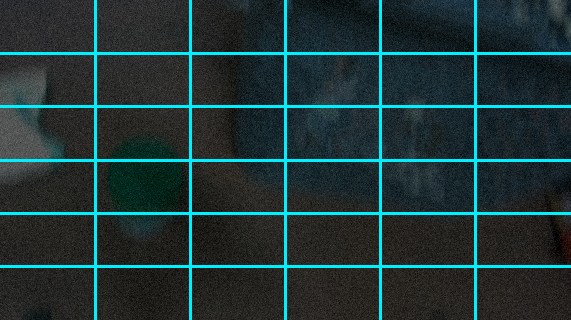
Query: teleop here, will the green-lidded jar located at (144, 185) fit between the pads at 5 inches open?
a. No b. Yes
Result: b. Yes
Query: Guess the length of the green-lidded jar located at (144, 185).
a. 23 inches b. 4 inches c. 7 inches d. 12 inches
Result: b. 4 inches
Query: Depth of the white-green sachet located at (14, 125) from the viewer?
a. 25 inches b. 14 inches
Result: b. 14 inches
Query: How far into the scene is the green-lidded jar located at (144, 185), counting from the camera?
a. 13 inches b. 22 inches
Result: a. 13 inches
